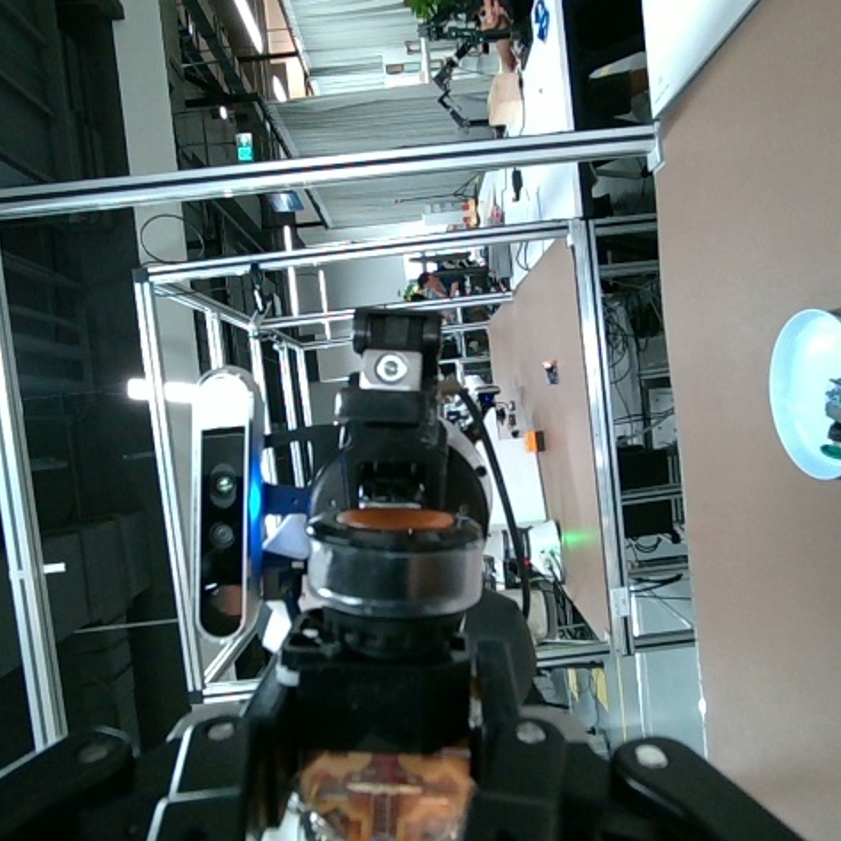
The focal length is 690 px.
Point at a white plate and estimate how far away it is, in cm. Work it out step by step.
Position in the image: (820, 347)
Opposite edges: (813, 310), (837, 478)
Span in the image = sqrt((837 - 813)^2 + (478 - 310)^2) = 170 px
Physical span: about 17.8 cm
Depth = focal length * physical span / span in the image = 690 * 17.8 / 170 = 72.2 cm
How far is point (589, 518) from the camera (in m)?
1.958
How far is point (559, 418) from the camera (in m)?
2.258
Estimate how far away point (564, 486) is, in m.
2.265
